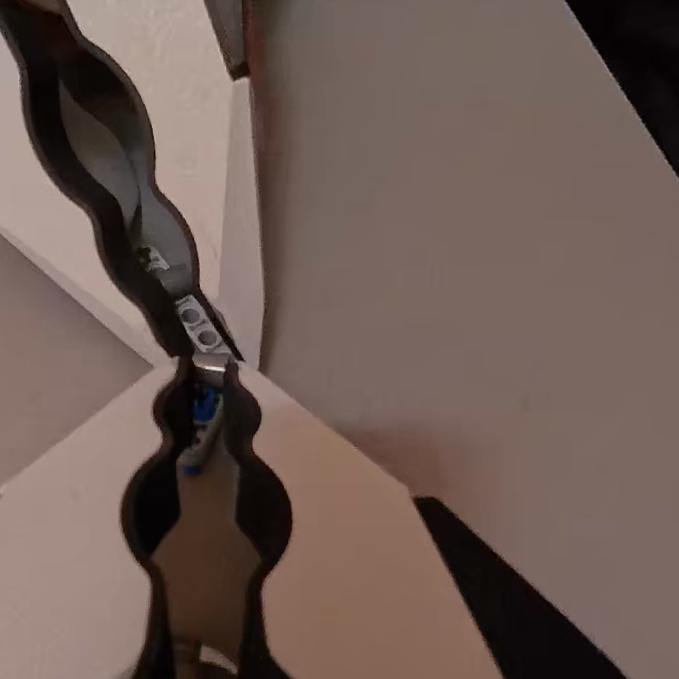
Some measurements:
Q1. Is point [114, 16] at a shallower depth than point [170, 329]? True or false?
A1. True.

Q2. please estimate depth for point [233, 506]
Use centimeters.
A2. 16.1

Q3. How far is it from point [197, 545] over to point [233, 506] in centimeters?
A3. 1.3

